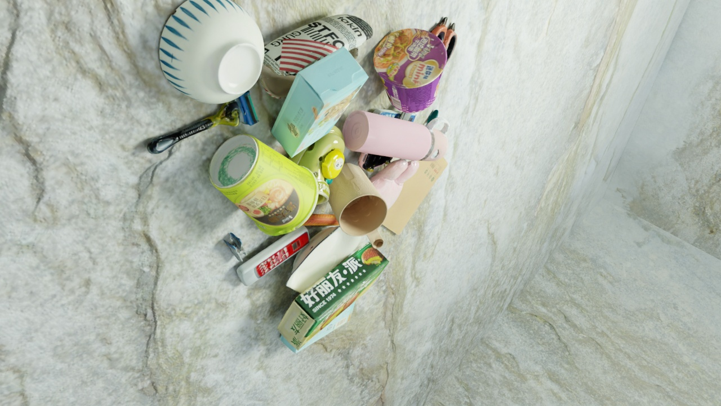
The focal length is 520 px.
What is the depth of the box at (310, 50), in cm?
67.3
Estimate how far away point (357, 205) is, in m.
0.839
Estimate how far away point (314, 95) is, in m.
0.646
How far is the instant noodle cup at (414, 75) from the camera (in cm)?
82.9
